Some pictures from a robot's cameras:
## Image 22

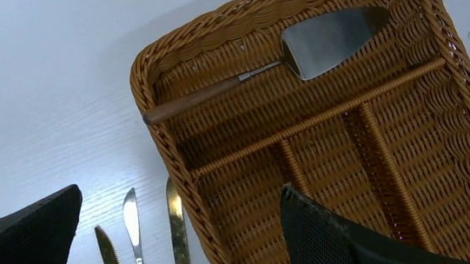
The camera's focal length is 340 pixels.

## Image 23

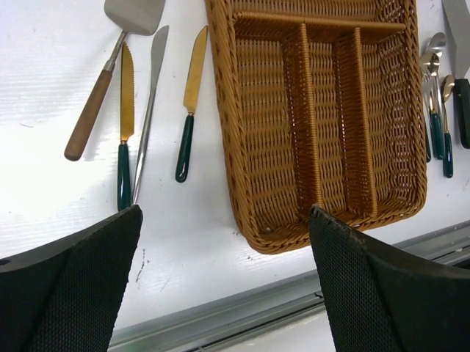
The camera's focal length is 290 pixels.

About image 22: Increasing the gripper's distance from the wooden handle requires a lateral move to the right.
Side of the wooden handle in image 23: left.
